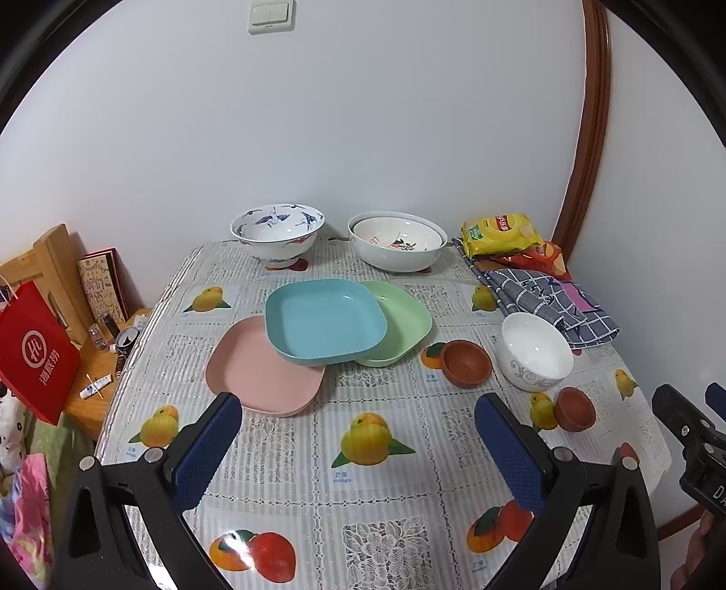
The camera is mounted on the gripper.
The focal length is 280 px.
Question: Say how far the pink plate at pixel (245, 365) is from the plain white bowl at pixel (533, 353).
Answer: 412 millimetres

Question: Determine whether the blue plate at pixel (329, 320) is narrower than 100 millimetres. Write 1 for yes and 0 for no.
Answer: 0

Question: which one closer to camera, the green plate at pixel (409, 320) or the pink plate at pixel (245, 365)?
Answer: the pink plate

